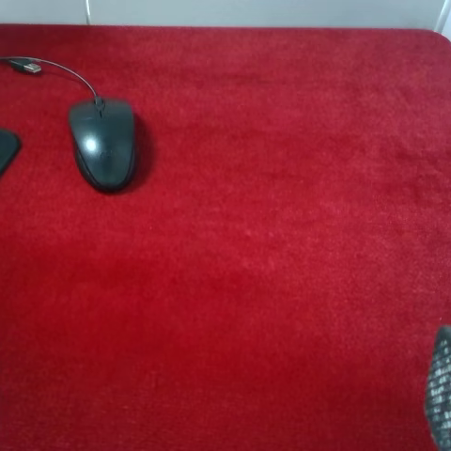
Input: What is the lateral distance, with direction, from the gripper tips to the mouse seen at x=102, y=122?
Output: From here, 2.7 inches to the left.
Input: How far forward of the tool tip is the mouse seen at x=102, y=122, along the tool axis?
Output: Looks like 15.1 inches.
